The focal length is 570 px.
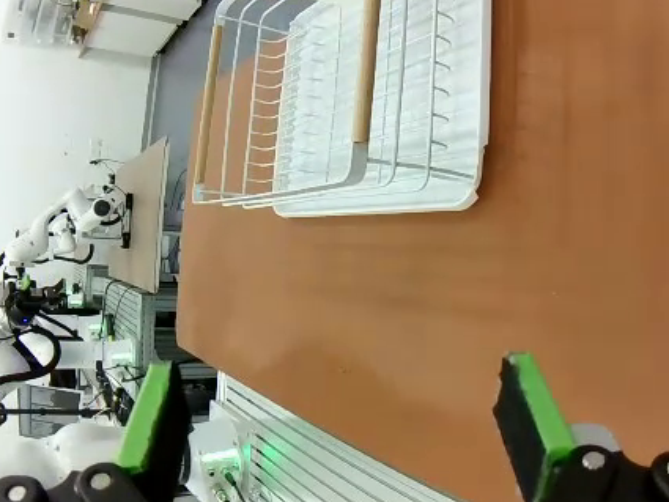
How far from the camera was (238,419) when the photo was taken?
1183mm

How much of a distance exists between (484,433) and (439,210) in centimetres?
21.1

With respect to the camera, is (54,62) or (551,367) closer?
(551,367)

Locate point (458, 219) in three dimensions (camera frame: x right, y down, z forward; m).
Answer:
(0.119, -0.030, 0.537)

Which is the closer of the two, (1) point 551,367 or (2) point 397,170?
(1) point 551,367

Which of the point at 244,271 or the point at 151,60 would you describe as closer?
the point at 244,271

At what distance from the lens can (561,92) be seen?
435 mm

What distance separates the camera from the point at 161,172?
2.126 meters

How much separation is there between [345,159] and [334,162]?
2.9 cm

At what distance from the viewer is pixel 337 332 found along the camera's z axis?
28.10 inches

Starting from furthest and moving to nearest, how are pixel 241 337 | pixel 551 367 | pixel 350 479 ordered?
pixel 241 337 > pixel 350 479 > pixel 551 367

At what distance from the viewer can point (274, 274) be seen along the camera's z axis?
88.4cm

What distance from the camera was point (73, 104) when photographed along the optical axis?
4934 millimetres

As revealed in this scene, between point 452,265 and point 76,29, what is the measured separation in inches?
196.92

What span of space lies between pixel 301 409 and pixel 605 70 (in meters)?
0.584

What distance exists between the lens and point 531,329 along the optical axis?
451 mm

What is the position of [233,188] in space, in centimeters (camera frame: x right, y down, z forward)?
(-18.9, -11.7, 105.5)

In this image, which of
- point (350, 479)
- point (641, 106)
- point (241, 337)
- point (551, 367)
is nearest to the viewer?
point (641, 106)

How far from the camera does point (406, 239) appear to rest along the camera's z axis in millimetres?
609

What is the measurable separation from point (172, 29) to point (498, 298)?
5001 millimetres

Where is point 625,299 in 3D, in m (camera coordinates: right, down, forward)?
(0.211, 0.037, 0.377)

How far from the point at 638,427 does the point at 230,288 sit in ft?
2.578

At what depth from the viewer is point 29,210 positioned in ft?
15.677
